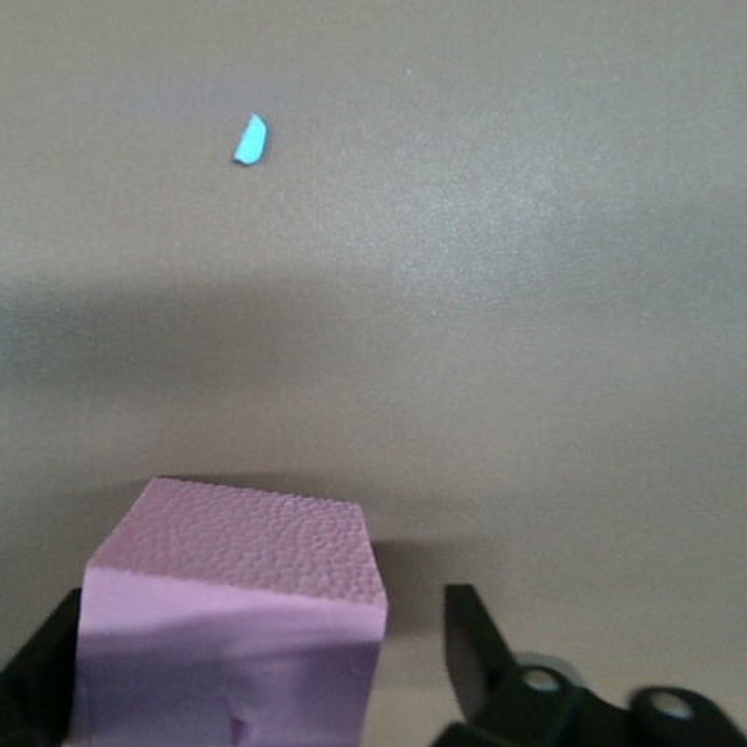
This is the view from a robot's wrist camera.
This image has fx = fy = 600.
(1) What's the fingertip-to-target distance if the target is the pink block seen at column 234, row 624 in centimeters? A rough figure will do.
Solution: approx. 5 cm
